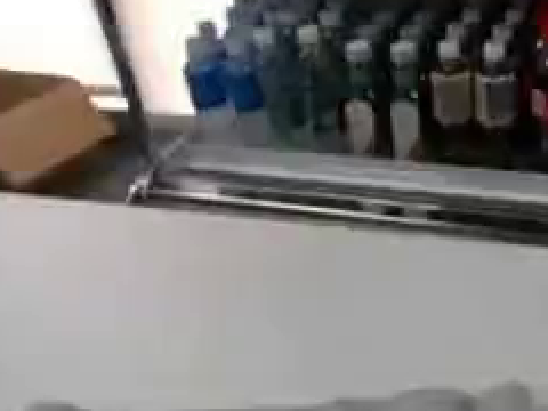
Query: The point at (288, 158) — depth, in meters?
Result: 1.250 m
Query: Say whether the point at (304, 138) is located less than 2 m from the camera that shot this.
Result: Yes
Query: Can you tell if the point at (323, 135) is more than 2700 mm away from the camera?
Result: No
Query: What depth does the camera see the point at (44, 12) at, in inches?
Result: 92.7 in
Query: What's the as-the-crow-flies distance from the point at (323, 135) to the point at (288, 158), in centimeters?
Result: 6.8 cm
